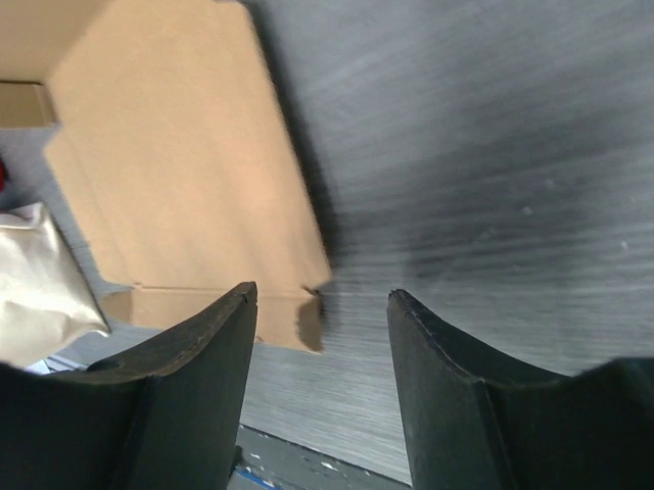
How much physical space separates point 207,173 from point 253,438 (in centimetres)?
21.3

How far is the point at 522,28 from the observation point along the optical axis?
0.329 ft

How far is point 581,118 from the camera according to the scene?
3.96 inches

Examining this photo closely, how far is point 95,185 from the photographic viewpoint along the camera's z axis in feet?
0.96

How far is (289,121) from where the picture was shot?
159mm

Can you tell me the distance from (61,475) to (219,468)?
5.9 cm

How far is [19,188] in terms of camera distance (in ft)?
1.33

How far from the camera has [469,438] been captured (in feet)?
0.21

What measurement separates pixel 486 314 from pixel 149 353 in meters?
0.11

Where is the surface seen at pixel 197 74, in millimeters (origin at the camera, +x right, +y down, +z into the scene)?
(-59, -77, 179)

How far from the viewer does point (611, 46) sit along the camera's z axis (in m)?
0.09

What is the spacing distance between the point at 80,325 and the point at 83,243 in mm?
98

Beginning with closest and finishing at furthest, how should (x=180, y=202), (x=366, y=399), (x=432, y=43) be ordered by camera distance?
(x=432, y=43) → (x=366, y=399) → (x=180, y=202)

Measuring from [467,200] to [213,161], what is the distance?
0.415ft

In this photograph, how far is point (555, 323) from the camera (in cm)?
12.7

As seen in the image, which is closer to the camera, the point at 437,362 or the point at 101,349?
the point at 437,362

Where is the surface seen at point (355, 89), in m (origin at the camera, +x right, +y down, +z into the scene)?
(0.009, -0.053, 0.136)

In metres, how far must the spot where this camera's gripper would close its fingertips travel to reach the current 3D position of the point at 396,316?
0.03

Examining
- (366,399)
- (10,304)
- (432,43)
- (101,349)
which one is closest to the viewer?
(432,43)

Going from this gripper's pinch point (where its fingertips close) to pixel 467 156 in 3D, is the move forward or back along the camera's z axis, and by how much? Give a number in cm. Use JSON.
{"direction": "back", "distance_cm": 2.7}

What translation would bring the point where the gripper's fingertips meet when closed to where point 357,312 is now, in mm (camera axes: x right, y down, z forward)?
(16, 13, 31)

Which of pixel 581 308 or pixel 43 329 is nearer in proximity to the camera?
pixel 581 308

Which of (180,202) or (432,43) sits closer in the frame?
(432,43)

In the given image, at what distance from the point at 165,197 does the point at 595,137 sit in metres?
0.22

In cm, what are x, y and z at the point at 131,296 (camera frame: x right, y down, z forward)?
(-16.3, 4.3, 32.9)

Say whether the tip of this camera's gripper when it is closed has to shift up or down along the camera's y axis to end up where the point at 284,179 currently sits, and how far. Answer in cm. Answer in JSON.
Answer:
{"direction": "up", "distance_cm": 4.6}

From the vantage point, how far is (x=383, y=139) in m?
0.14
